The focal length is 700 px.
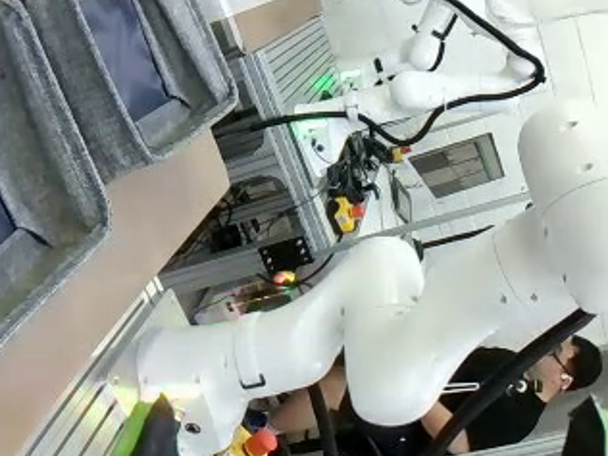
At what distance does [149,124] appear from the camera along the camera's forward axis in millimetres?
827

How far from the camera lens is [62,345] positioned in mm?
595

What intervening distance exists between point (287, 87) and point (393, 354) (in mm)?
1378

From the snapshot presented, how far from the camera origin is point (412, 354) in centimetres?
78.1

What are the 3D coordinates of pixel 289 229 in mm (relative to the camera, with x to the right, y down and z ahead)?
(-45, 6, 2159)

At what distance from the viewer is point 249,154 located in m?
1.999

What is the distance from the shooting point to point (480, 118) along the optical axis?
3.006m

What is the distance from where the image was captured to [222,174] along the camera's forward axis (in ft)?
3.348

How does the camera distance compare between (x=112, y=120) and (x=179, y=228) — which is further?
(x=179, y=228)

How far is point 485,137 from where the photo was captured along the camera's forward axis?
3050mm

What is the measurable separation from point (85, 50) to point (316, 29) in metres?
2.047

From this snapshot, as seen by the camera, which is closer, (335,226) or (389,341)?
(389,341)

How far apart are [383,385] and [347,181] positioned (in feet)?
4.805

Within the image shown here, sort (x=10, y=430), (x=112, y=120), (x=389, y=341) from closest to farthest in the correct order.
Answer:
(x=10, y=430) → (x=112, y=120) → (x=389, y=341)

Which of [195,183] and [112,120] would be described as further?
[195,183]

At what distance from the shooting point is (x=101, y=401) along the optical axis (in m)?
0.838

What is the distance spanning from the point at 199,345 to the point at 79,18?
465 millimetres

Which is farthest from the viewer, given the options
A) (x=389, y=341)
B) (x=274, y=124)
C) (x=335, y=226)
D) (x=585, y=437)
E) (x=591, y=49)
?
(x=591, y=49)

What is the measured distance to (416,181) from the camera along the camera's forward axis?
317.3cm

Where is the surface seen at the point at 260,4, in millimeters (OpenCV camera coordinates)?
(-133, -669, 2026)

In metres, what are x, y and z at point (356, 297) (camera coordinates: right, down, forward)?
(0.065, 0.086, 0.860)

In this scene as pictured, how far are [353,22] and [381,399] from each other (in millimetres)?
2320

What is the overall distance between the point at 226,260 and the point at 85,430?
1.376m
